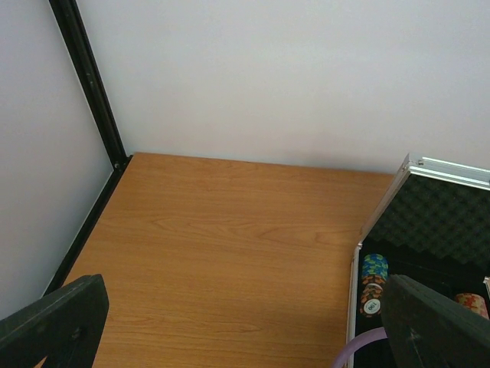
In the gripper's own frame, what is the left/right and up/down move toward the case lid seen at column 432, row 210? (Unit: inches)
10.0 in right; 5.0 in down
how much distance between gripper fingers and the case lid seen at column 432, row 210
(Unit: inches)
15.6 in
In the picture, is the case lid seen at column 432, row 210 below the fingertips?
no
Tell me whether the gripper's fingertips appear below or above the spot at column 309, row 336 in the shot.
above
